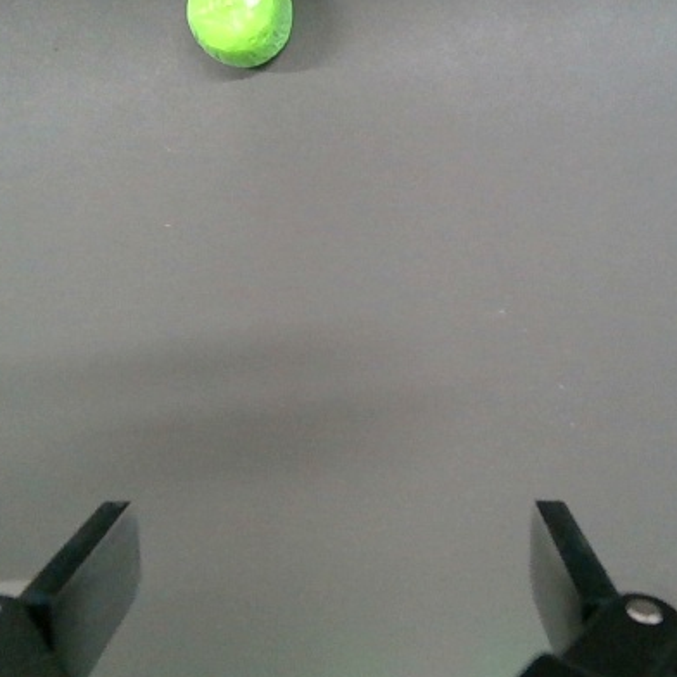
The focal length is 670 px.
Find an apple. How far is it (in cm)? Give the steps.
Pixel: (242, 12)
Opposite edges: (185, 12), (292, 12)
Size in pixels = 292 − 185 = 107 px
Actual size ≈ 7.8 cm
Depth = focal length × actual size / size in pixels = 670 × 7.8 / 107 = 48.8 cm
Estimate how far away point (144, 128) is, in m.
0.54
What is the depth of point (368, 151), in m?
0.54
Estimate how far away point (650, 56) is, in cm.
51.3
